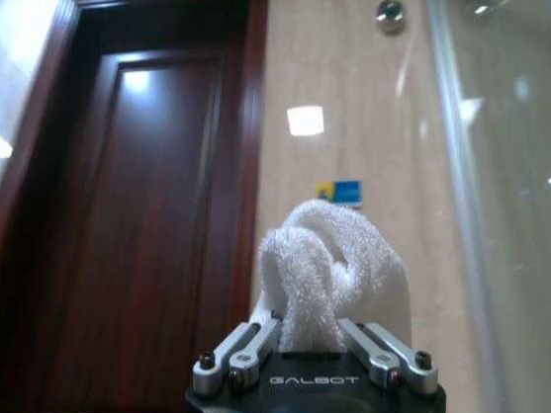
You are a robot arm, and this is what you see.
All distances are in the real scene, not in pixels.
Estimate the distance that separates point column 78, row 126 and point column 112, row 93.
6.0 inches

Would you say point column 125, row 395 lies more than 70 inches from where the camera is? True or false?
False

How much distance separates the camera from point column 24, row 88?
49.4 inches

